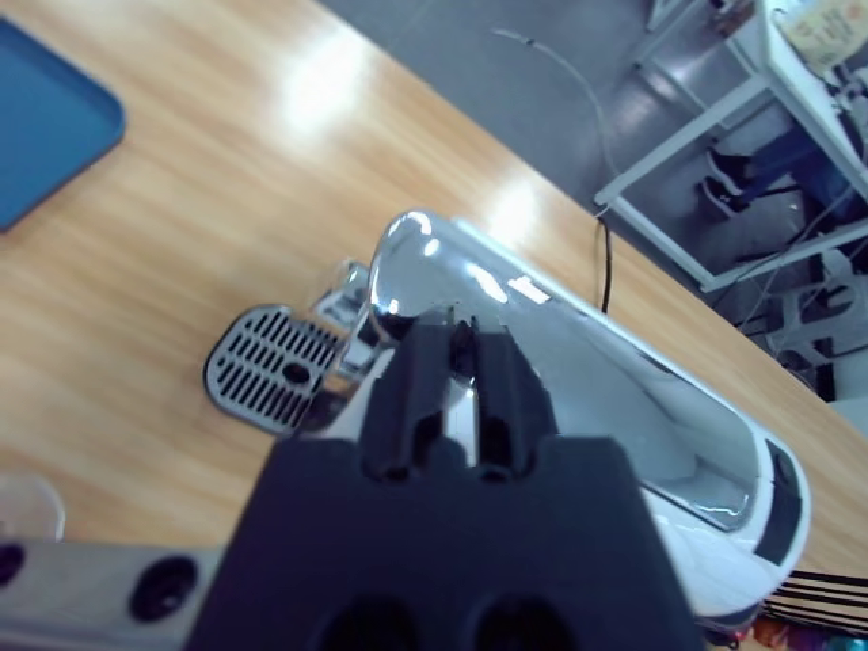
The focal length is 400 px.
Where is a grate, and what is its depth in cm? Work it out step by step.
Position in the image: (266, 366)
Opposite edges: (239, 416), (292, 318)
Size in the image = √((292 - 239)² + (416 - 318)²) = 111 px
Real size ≈ 7.4 cm
Depth = focal length · real size / size in the image = 400 · 7.4 / 111 = 26.7 cm
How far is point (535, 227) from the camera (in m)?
0.45
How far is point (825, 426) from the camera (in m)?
0.64
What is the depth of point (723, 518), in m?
0.15
